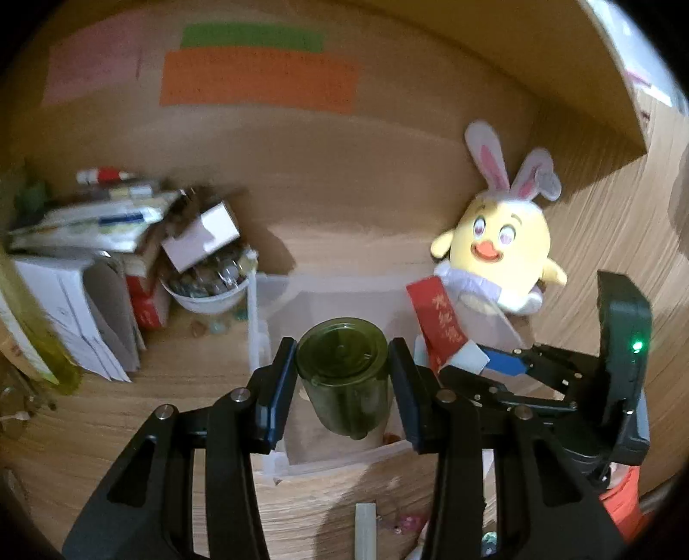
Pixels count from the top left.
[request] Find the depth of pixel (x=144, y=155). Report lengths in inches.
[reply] Approximately 7.8 inches.
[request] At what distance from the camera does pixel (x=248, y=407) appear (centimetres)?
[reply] Approximately 7.1 centimetres.
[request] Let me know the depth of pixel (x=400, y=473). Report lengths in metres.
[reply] Approximately 0.176 metres.
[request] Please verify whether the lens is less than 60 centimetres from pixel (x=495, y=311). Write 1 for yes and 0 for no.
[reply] 1
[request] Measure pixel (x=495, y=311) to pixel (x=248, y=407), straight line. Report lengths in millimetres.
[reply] Approximately 276 millimetres.
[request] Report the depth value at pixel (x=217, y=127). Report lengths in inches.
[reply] Approximately 8.5 inches.
